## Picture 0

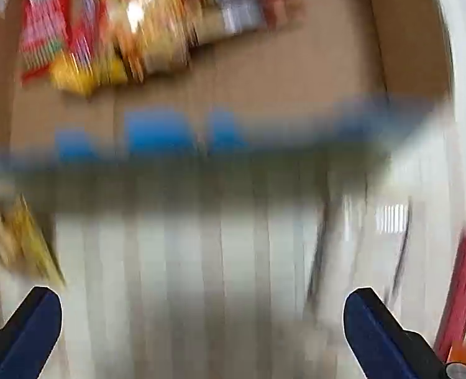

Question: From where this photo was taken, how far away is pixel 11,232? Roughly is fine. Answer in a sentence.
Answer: It's about 28 centimetres away.

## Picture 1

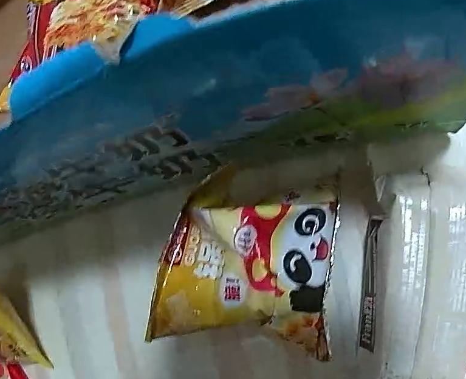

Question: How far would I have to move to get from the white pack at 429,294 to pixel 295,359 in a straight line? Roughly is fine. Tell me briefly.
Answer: 8 centimetres or so.

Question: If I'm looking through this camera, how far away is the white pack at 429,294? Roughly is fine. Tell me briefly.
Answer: Maybe 14 centimetres.

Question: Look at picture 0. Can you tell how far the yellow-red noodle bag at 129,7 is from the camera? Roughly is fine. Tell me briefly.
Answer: Roughly 26 centimetres from the viewpoint.

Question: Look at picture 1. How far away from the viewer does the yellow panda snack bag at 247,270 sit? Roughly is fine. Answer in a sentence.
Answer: Its depth is about 15 centimetres.

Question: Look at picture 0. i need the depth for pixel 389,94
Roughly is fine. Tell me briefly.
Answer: 24 centimetres or so.

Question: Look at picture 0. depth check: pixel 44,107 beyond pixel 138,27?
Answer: yes

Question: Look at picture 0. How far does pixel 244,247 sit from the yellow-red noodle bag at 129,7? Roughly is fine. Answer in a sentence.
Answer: They're about 20 centimetres apart.

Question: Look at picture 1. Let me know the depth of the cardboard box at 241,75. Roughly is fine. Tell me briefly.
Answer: Approximately 10 centimetres.

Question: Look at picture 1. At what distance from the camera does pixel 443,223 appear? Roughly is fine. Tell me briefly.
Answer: Looks like 14 centimetres.

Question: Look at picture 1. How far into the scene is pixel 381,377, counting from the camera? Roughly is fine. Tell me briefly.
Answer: 14 centimetres from the camera.

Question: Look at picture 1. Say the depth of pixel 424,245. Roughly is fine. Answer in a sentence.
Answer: It's 14 centimetres away.

